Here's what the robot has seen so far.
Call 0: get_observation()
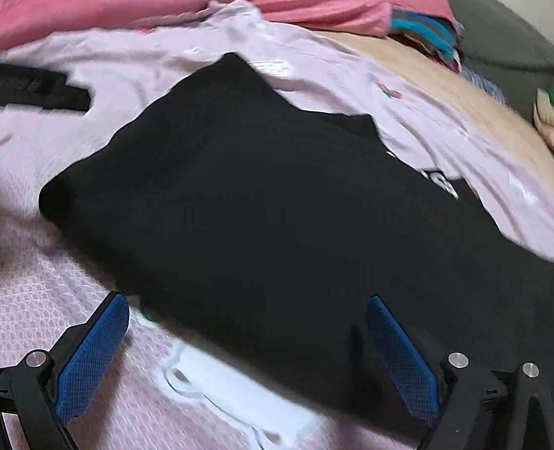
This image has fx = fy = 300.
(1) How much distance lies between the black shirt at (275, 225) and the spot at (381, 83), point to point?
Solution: 45.8 cm
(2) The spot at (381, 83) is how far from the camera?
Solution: 48.3 cm
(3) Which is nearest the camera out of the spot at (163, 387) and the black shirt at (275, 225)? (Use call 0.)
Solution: the spot at (163, 387)
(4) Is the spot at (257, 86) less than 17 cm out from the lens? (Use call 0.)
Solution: no
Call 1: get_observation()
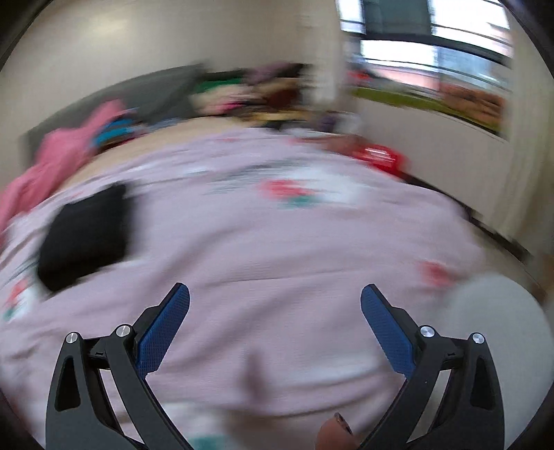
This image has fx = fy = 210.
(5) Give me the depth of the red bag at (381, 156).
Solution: 116.4 cm
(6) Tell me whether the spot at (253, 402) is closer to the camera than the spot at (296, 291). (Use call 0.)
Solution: yes
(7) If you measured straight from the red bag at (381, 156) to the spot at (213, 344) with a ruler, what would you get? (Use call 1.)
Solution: 135.9 cm
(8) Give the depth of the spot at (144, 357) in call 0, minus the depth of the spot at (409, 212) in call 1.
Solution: -14.8 cm
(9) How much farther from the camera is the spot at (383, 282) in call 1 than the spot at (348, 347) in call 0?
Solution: 4.8 cm
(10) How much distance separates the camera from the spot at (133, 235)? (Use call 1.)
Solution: 26.3 cm
